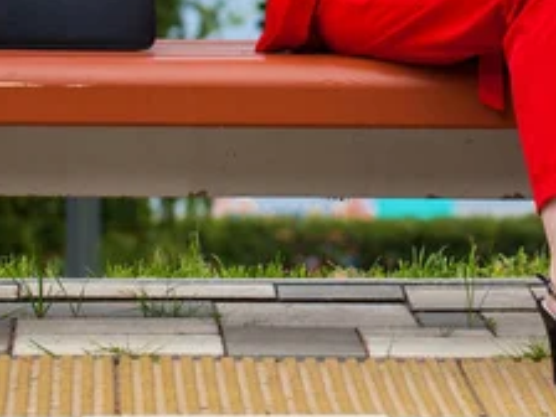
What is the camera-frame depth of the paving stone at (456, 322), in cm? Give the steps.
Edge pixels: (416, 321), (488, 321)
Real size parallel to the image plane ≈ 14.1 cm
Size in pixels = 488 - 416 = 72 px
Focal length ≈ 2460 px
Distance = focal length * real size / size in pixels = 2460 * 14.1 / 72 = 481.8 cm
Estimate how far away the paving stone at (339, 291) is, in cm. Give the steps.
Edge pixels: (274, 291), (405, 291)
Real size parallel to the image plane ≈ 27.2 cm
Size in pixels = 405 - 274 = 131 px
Distance = focal length * real size / size in pixels = 2460 * 27.2 / 131 = 510.8 cm
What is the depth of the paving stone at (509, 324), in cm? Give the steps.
Edge pixels: (491, 328), (541, 320)
Real size parallel to the image plane ≈ 9.8 cm
Size in pixels = sqrt((541 - 491)^2 + (328 - 320)^2) = 51 px
Distance = focal length * real size / size in pixels = 2460 * 9.8 / 51 = 472.7 cm
